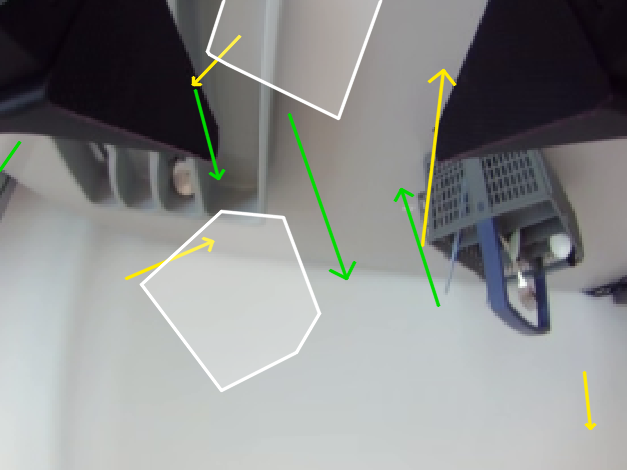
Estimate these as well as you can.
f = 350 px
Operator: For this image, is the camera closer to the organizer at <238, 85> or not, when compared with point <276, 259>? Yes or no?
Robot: yes
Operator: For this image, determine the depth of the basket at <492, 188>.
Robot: 12.5 inches
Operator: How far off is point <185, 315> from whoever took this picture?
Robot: 26.8 inches
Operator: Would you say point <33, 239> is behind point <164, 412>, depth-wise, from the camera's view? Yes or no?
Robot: yes
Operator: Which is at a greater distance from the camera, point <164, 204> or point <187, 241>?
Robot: point <187, 241>
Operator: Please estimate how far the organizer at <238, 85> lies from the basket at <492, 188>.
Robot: 11.1 inches
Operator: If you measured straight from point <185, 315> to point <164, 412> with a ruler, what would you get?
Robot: 8.3 inches
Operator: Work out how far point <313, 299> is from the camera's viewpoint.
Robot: 29.1 inches
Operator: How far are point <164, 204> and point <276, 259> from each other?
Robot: 13.4 inches
